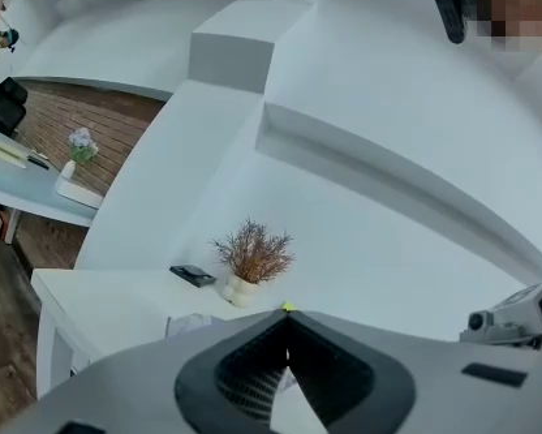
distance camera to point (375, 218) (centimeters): 74.8
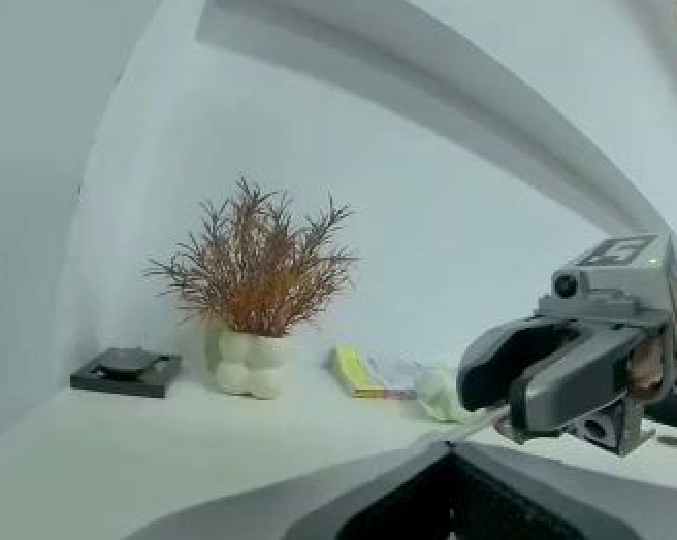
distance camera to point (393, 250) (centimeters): 66.6
